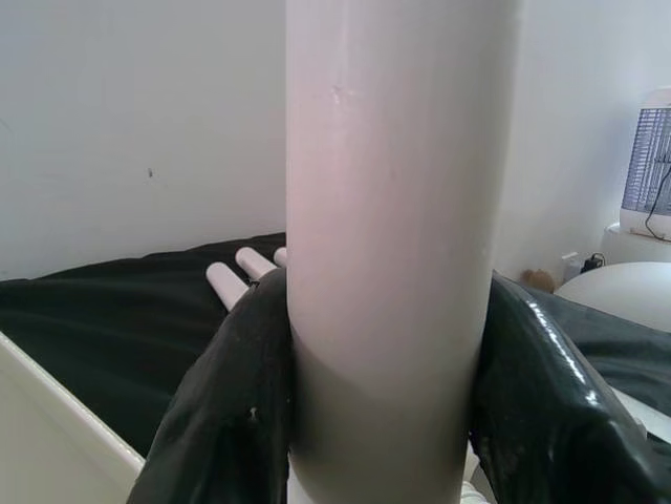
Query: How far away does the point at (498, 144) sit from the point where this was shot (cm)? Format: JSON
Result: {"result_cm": 6.1}
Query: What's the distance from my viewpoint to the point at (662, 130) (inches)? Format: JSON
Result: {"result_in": 41.3}
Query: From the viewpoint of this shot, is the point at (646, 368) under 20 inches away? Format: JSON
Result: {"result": true}
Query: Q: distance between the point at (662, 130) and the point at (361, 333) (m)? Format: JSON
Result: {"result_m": 1.310}
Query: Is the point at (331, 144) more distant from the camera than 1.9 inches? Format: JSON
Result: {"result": true}
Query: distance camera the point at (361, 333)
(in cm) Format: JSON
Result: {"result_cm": 6.2}
